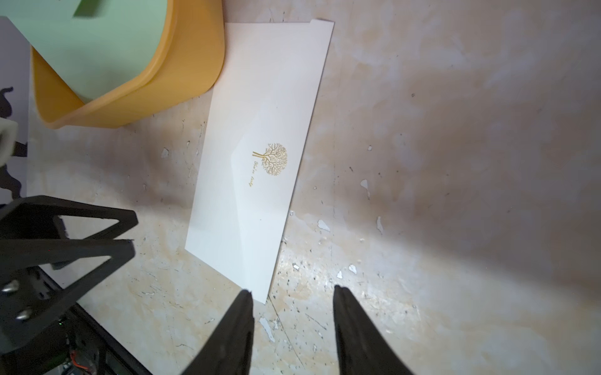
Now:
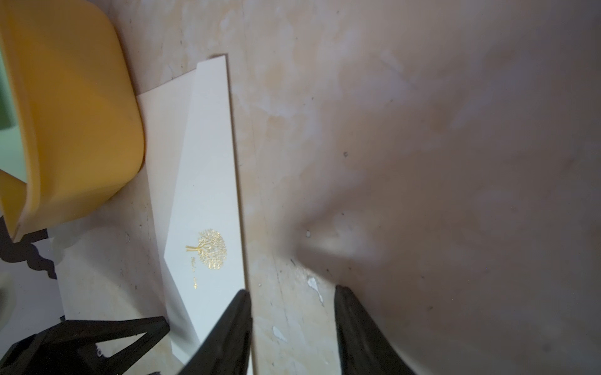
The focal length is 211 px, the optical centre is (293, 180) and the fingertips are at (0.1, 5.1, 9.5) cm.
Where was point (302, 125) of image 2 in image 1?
[384, 72]
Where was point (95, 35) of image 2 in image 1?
out of view
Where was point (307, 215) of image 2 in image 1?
[373, 135]
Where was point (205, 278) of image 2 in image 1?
[262, 180]
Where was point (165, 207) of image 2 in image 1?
[236, 122]
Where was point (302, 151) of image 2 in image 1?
[379, 90]
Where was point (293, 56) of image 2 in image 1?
[389, 26]
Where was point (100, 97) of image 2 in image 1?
[208, 13]
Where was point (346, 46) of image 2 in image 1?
[430, 27]
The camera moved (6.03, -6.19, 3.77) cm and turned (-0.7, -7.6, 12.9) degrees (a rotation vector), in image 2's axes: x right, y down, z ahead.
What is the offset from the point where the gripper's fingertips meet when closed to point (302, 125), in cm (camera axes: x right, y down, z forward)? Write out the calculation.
Match in image 1: (384, 72)
Lens distortion: small
Without the rotation = (384, 72) rotated by (0.7, 7.6, -12.9) degrees = (390, 40)
Parallax in x = 390 - 302 = 88 px
Pixels from centre = 390 - 293 = 97 px
Depth = (focal length * move right - pixels from centre * move ahead) / parallax = (211 * 6.03 - 97 * 3.77) / 88 = (1272.33 - 365.69) / 88 = 906.64 / 88 = 10.3 cm
Right of the camera: about 0.4 cm
Down from the camera: about -2.5 cm
From the fingertips = (right, down, depth) - fingertips = (0.4, -2.5, 10.3) - (0.1, 5.1, 9.5) = (0.3, -7.6, 0.8) cm
Is that point where the fingertips would close? no
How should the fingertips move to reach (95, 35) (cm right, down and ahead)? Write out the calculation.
Match in image 1: out of view, so can't triangulate
Depth by eye: about 15.8 cm
Right of the camera: about -14.9 cm
Down from the camera: about -10.1 cm
From the fingertips = (right, down, depth) - fingertips = (-14.9, -10.1, 15.8) - (0.1, 5.1, 9.5) = (-15.0, -15.2, 6.3) cm
Is that point where the fingertips would close? no
